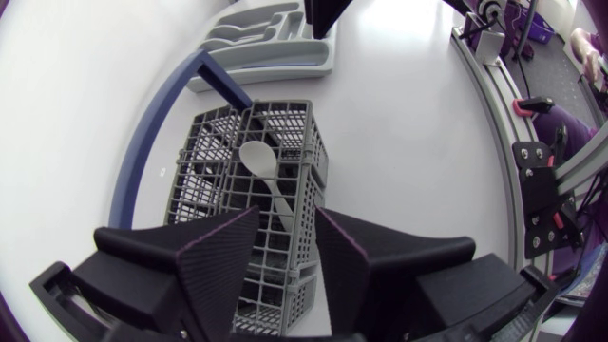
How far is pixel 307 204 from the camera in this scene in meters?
0.184

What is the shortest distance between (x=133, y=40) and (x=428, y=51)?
33.89 inches

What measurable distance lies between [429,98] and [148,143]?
366 mm

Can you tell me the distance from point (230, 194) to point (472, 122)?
0.355 meters

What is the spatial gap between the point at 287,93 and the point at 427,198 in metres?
0.284

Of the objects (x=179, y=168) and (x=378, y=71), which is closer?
(x=179, y=168)

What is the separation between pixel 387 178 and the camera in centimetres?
26.5

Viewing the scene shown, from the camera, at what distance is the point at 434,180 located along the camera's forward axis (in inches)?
9.53

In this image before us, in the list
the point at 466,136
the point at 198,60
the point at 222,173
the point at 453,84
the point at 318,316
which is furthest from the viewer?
the point at 453,84

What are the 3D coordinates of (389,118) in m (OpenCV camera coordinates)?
(0.141, -0.055, 0.300)

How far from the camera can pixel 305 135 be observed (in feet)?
0.607

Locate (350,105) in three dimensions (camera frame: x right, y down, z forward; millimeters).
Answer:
(87, -78, 328)

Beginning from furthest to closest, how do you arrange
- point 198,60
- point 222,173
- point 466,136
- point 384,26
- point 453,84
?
point 384,26 → point 453,84 → point 466,136 → point 222,173 → point 198,60

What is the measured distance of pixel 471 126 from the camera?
0.250 m

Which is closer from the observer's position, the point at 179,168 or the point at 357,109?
the point at 179,168

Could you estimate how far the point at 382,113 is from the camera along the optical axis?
0.306m

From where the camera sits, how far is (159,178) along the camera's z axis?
39.1 cm

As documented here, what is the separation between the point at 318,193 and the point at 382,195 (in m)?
0.087

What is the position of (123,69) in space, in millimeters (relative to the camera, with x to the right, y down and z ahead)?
(-555, -277, 494)

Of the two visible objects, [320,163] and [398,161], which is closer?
[320,163]

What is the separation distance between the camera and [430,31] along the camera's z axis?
1.158ft

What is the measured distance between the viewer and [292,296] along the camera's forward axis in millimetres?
135

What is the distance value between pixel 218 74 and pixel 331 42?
0.272 m
